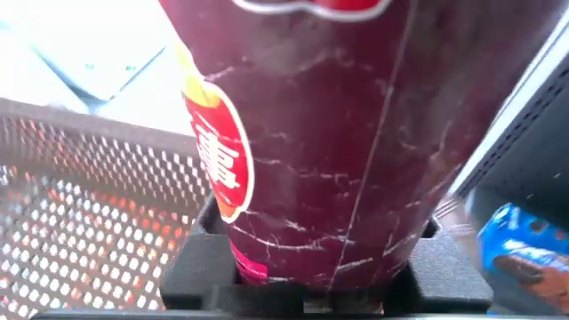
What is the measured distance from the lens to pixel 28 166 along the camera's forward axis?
0.964ft

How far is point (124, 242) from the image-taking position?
24.7cm

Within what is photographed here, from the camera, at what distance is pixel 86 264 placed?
241mm

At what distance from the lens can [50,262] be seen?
0.246m

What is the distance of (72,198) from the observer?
276 millimetres

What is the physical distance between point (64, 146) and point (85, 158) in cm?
2.1

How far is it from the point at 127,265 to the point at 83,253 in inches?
1.81

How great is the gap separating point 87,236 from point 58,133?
92 millimetres

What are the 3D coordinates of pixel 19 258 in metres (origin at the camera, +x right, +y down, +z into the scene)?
(-0.231, 0.082, 0.251)

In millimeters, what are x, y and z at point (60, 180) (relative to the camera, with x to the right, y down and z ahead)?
(-224, 16, 288)

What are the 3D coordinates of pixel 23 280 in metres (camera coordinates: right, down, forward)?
(-0.217, 0.097, 0.239)

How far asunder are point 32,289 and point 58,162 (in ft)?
0.366

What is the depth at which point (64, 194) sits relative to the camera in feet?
0.918

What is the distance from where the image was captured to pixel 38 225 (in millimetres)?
266

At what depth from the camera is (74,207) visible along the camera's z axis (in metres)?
0.272

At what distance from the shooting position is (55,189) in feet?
0.930
